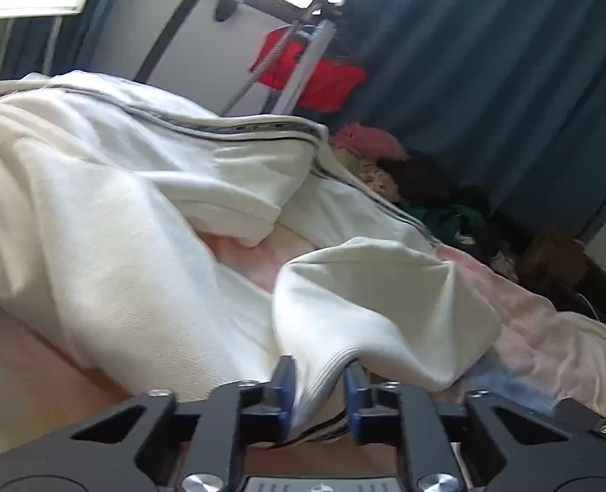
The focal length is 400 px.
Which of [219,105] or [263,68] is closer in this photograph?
[263,68]

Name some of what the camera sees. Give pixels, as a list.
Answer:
- rumpled cream garment (101, 217)

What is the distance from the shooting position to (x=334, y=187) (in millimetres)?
618

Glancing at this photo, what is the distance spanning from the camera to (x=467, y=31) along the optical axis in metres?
1.500

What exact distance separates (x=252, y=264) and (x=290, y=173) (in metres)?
0.180

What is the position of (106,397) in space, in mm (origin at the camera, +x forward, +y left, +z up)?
(206, 117, -88)

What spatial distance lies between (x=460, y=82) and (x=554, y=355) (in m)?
1.396

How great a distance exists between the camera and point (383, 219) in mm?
654

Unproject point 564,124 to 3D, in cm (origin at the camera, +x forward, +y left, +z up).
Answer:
(162.3, -127.4, 62.0)

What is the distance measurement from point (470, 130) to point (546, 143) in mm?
398

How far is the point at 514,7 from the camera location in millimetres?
1426

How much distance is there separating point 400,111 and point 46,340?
174.3 cm

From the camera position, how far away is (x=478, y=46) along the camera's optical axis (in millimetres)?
1543

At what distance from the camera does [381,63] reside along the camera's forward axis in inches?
63.64

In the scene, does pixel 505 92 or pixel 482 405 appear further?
pixel 505 92

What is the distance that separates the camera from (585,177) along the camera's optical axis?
1722 mm

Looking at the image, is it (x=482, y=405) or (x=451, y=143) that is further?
(x=451, y=143)

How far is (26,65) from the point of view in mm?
1411
